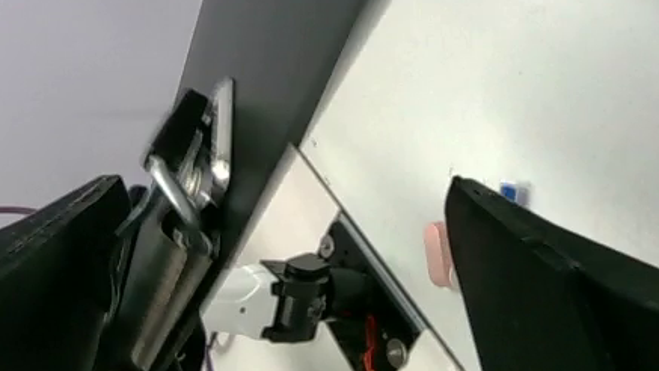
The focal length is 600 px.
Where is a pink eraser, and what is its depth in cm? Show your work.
Location: (435, 234)
Endpoints: (433, 223), (443, 287)
Span in the image = sqrt((443 - 433)^2 + (287 - 223)^2) = 65 px
Real span: about 6.3 cm
Depth = focal length * real span / span in the image = 600 * 6.3 / 65 = 58.2 cm
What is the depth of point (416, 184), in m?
0.671
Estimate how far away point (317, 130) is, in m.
0.866
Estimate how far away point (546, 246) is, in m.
0.091
